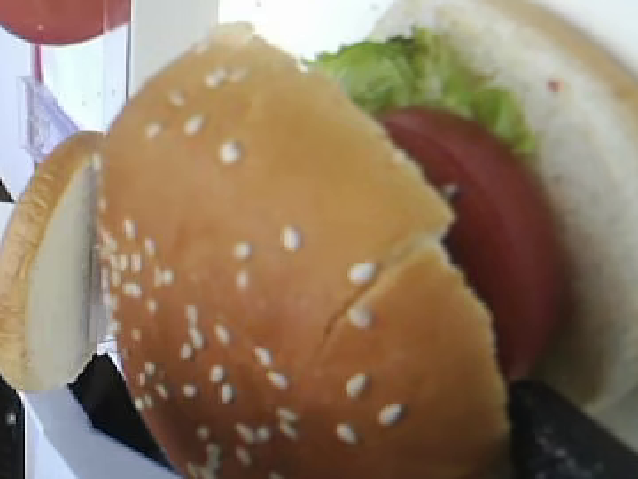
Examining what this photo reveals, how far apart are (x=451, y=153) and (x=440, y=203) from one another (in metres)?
0.033

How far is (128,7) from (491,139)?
140mm

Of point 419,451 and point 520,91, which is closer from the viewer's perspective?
point 419,451

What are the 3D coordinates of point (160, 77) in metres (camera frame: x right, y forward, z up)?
(-0.024, 0.129, 0.025)

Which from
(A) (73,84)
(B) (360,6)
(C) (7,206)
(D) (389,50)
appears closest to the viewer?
(D) (389,50)

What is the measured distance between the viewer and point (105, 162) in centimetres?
13.5

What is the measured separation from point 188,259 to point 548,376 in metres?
0.063

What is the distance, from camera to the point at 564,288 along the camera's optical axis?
13.6 centimetres

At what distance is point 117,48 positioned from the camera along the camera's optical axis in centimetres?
24.9

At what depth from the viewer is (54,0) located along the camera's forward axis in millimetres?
253

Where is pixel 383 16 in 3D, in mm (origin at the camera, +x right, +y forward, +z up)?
(13, 171, 44)

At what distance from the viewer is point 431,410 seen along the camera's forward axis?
0.103m

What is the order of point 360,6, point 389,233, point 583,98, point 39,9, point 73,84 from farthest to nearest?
point 73,84, point 39,9, point 360,6, point 583,98, point 389,233

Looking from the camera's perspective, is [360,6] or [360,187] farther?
[360,6]

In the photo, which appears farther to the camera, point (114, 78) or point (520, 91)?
point (114, 78)

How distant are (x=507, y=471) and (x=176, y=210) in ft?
0.178

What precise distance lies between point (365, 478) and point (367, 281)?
0.026 metres

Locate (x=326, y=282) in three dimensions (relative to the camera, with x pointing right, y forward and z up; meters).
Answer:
(0.001, 0.101, -0.005)

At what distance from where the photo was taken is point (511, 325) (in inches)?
5.17

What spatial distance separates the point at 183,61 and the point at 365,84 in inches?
1.85

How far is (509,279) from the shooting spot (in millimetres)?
129

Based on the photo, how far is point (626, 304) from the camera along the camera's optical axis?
129 millimetres

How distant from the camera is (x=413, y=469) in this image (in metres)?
0.106
